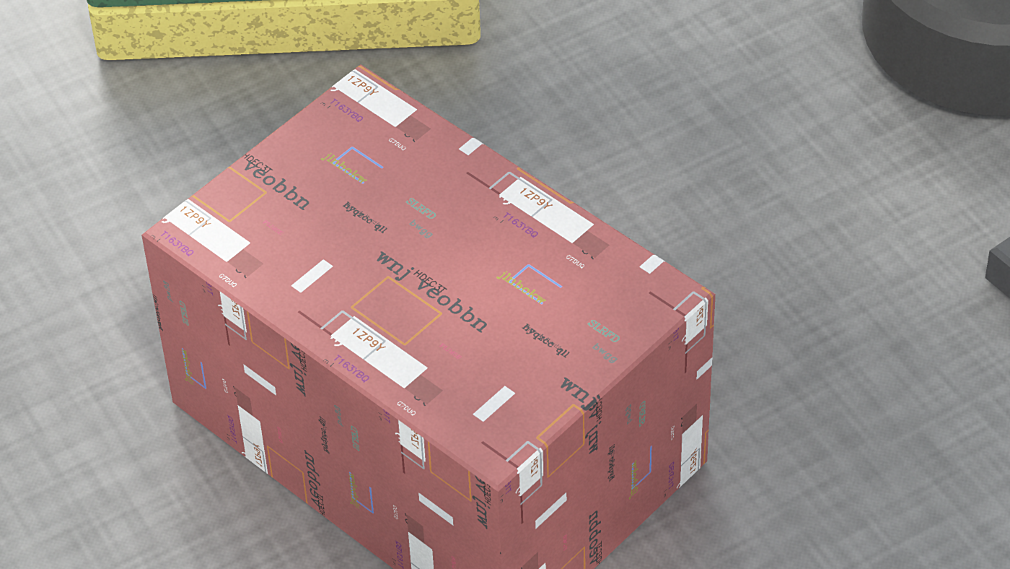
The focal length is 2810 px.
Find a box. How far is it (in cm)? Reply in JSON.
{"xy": [431, 340], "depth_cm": 65.1}
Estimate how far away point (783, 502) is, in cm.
70.1
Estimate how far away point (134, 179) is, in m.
0.777
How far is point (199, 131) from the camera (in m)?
0.788
